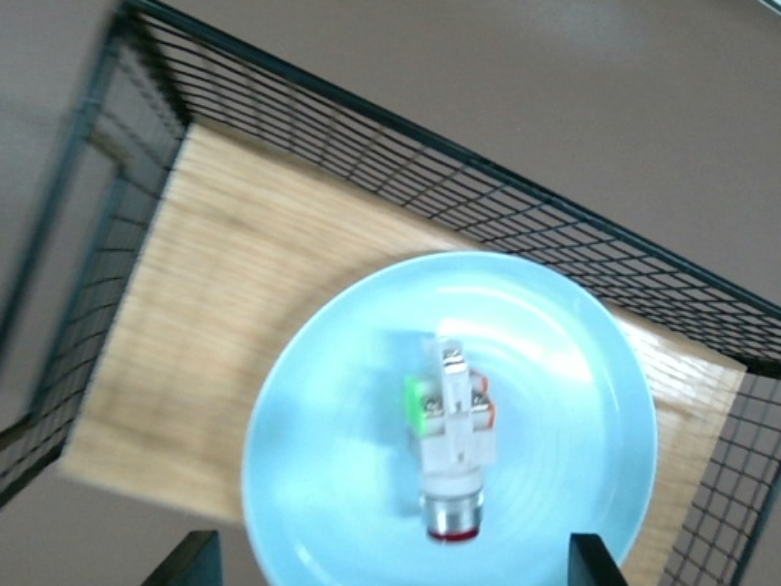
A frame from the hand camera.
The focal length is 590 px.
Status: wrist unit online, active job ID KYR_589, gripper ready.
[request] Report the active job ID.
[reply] KYR_589
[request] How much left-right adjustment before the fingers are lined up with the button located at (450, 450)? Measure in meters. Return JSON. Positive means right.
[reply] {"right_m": 0.017}
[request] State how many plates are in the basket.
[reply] One plate
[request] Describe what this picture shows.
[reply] A white push-button switch with a metal collar, a red end and green and red side parts lies on a light-blue round plate, in a dark wire basket with a wooden base.
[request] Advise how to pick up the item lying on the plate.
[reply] Grip it gently across its white middle body, keeping clear of the small screws and coloured side parts.
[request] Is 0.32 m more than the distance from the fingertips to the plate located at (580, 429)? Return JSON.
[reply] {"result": true}
